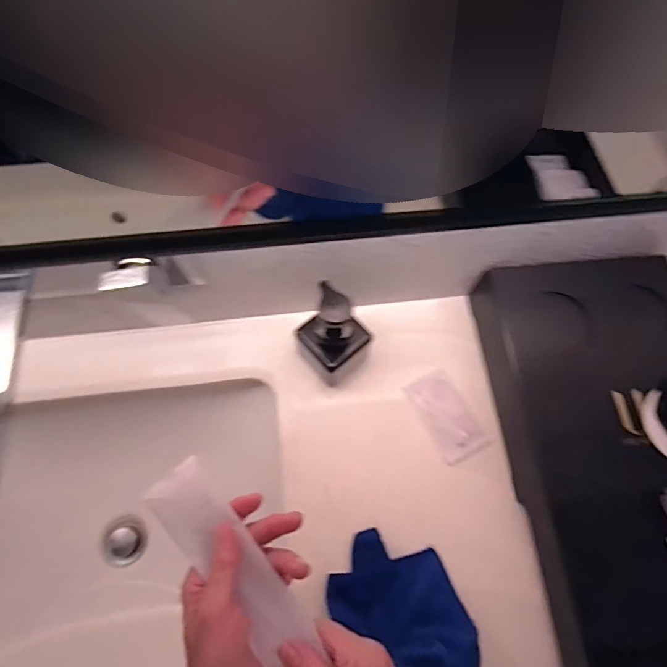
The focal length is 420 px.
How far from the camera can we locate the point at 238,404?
577 millimetres

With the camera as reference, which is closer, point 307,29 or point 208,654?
point 208,654

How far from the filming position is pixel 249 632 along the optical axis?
28.2 cm

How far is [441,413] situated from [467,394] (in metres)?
0.050

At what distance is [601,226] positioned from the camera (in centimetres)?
46.2

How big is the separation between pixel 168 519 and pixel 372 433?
271 millimetres

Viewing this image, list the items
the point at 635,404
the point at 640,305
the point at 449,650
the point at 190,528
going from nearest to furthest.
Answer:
the point at 190,528 → the point at 449,650 → the point at 635,404 → the point at 640,305

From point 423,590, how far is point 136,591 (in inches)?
16.20

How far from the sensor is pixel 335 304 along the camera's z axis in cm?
41.5

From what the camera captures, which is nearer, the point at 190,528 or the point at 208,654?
the point at 208,654

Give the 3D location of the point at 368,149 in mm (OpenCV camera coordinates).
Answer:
(52, -275, 630)

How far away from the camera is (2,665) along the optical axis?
0.473 meters

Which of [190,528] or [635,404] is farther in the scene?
[635,404]

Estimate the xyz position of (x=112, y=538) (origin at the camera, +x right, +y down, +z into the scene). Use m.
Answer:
(-0.312, 0.289, 0.596)

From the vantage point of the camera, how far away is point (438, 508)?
49.5 cm

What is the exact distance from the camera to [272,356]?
519mm

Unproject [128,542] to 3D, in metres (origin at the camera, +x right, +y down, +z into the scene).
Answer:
(-0.297, 0.302, 0.611)

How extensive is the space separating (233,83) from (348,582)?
21.68 inches

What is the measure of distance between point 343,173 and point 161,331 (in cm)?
33.8

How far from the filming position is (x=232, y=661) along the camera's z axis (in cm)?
26.3

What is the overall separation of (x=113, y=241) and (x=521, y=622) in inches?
20.51

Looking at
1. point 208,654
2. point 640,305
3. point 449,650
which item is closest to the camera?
point 208,654

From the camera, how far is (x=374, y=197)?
0.655m
